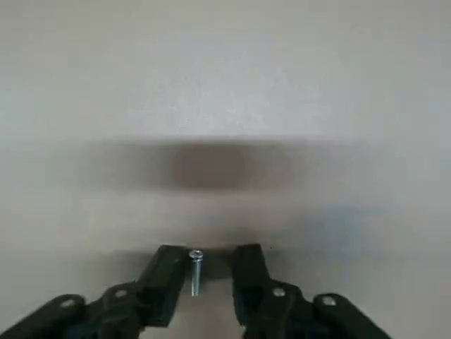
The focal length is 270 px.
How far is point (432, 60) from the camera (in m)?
0.152
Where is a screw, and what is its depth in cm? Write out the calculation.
Position in the image: (196, 254)
Opposite edges: (195, 250), (195, 295)
Apparent size = 295 - 250 = 45 px
Actual size ≈ 2.8 cm
Depth = focal length × actual size / apparent size = 270 × 2.8 / 45 = 16.8 cm
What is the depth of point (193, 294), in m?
0.165
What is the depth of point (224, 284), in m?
0.166
